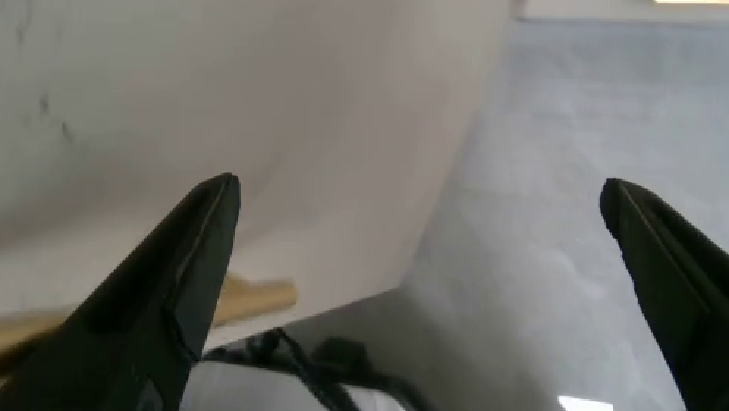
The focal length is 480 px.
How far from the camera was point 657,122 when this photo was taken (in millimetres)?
649

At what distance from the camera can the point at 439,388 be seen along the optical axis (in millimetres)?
710

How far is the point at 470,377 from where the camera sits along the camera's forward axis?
69.7 cm

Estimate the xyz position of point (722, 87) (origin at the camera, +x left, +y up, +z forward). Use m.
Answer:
(-0.493, 0.163, 0.627)

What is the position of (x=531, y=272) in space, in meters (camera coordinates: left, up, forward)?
(-0.242, -0.097, 0.680)

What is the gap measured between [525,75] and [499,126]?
3.45 inches

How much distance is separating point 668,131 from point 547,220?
207mm

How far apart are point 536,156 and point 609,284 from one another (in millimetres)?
208

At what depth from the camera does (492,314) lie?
691 mm

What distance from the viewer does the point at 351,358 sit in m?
0.72

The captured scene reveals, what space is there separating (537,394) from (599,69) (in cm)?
47.9

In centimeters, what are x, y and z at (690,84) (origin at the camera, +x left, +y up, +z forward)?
(-45.6, 16.9, 64.0)

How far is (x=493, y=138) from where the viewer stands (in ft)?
2.35

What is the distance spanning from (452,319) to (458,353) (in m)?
0.05

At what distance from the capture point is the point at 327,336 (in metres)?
0.76

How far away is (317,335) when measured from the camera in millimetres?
769

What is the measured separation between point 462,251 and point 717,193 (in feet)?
1.17

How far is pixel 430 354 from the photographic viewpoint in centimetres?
71.5
